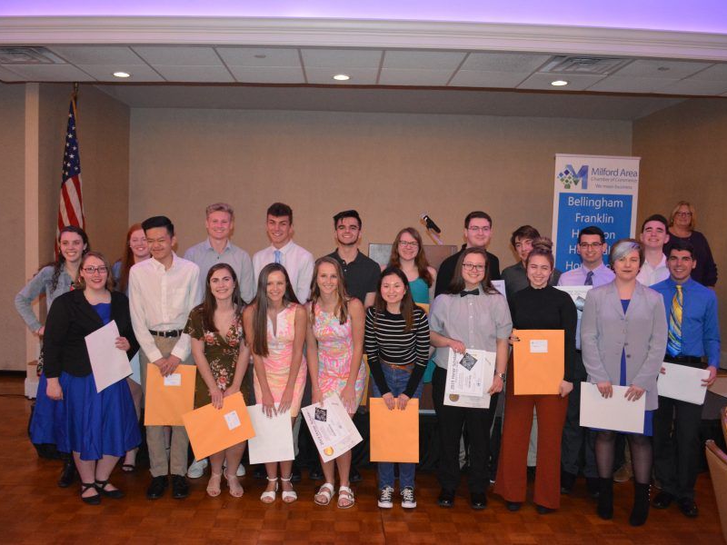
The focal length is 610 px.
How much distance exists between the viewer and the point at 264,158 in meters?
8.73

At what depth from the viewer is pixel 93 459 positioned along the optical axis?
11.9 ft

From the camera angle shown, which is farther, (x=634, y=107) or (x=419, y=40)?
(x=634, y=107)

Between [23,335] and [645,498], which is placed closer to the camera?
[645,498]

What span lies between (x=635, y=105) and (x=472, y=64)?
3.99m

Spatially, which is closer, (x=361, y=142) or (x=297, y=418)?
(x=297, y=418)

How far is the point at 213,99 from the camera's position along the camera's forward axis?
26.4 ft

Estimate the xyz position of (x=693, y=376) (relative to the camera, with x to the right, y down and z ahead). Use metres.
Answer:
(2.00, 0.63, 3.73)

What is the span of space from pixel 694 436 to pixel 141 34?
474cm

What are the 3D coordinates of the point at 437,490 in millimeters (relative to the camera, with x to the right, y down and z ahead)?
(498, 1465, 4094)

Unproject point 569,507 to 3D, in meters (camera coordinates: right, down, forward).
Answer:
(1.31, 1.50, 3.90)

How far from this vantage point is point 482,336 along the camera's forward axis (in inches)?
145

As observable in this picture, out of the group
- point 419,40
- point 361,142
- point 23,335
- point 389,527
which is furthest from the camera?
point 361,142

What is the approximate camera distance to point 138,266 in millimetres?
3799

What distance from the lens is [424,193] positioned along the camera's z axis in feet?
29.1

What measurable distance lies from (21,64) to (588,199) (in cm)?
570

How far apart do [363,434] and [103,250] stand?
5.01 m

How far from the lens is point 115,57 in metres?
5.06

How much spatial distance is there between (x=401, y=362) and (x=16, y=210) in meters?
5.32

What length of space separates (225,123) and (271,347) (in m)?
5.78

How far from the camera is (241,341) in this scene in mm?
3749

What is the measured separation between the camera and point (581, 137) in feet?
29.4

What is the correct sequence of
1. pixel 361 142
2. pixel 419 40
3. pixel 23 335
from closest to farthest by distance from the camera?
pixel 419 40 → pixel 23 335 → pixel 361 142
